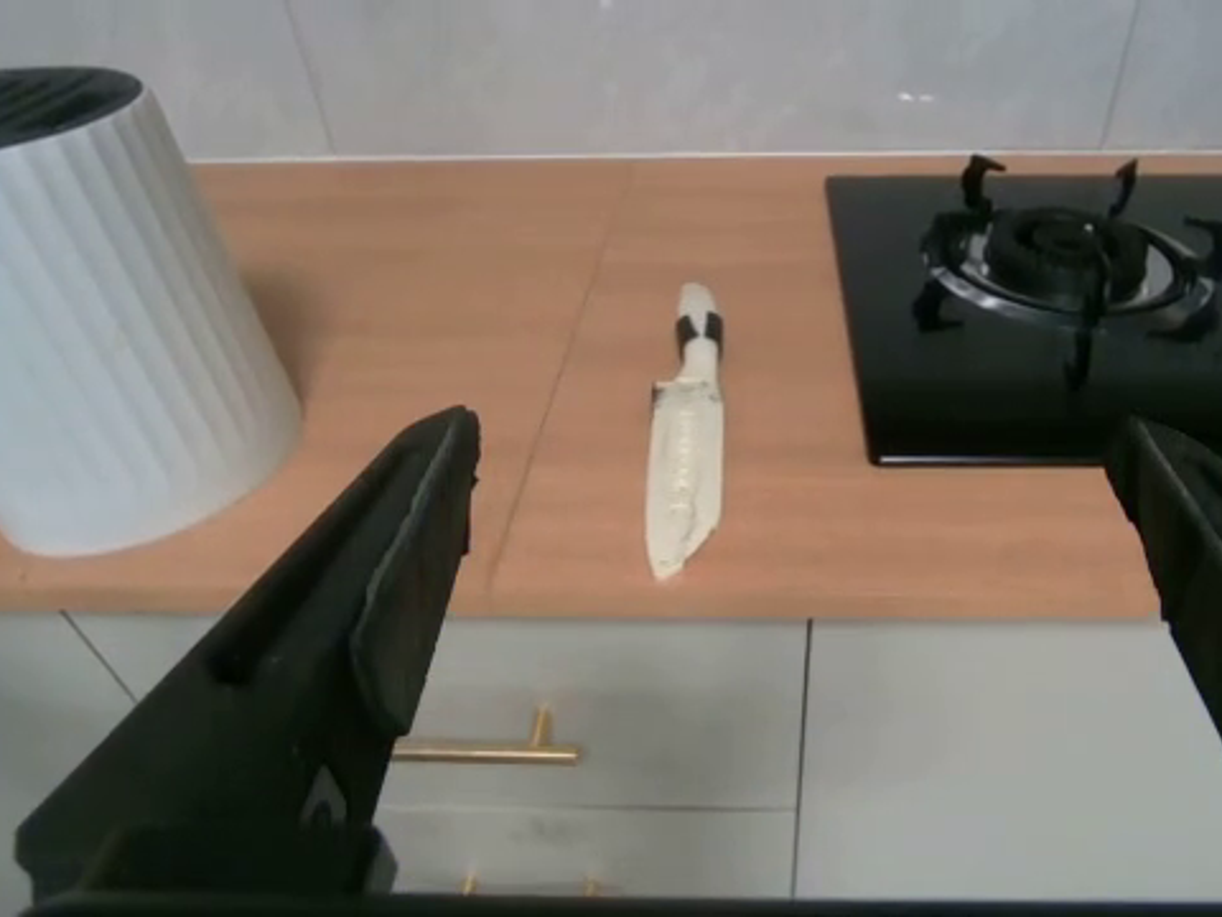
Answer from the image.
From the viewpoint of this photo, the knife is 46.5 cm away.
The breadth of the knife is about 4.3 cm.
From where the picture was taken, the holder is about 36.1 cm away.
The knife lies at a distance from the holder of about 28.0 cm.
